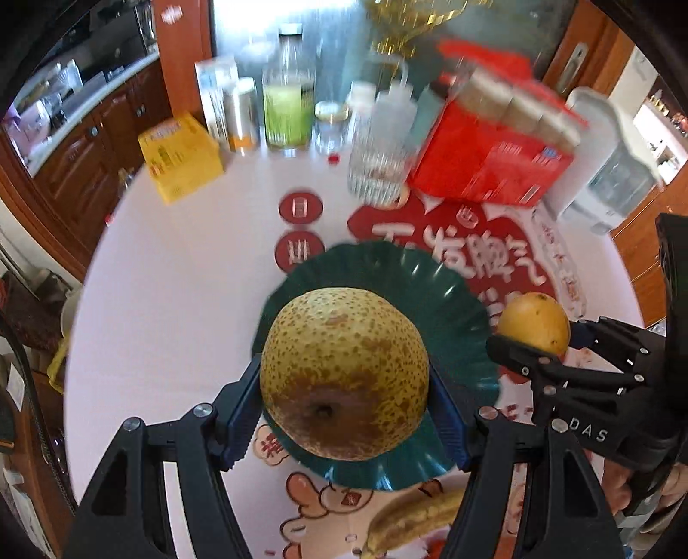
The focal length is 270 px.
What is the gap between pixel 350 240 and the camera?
305 mm

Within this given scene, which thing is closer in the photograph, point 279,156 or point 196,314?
point 196,314

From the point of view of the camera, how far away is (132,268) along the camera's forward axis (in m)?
0.252

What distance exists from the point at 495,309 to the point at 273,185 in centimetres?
33.1

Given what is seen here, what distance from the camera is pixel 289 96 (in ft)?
0.874

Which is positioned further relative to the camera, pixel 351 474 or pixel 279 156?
pixel 279 156

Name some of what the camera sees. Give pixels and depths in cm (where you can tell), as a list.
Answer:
- green-juice bottle [288,108]: 28.3 cm
- dark green fluted plate [452,310]: 26.5 cm
- round white table [181,293]: 25.0 cm
- ribbed glass [374,172]
- white dispenser [611,172]
- large speckled yellow-brown pear [344,374]: 7.4 cm

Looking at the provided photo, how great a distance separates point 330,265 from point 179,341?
0.174 metres

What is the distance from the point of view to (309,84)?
26.8 centimetres

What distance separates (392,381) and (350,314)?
2.5cm

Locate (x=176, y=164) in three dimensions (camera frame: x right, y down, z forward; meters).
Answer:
(-0.221, -0.169, 0.270)

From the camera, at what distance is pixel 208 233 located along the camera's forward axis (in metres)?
0.286

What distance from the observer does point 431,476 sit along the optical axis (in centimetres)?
18.0

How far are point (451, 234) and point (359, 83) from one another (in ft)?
0.961

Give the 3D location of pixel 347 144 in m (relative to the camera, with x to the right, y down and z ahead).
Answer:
(0.008, -0.237, 0.381)

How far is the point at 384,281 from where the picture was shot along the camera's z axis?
27.1 cm

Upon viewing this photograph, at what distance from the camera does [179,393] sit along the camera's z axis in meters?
0.207
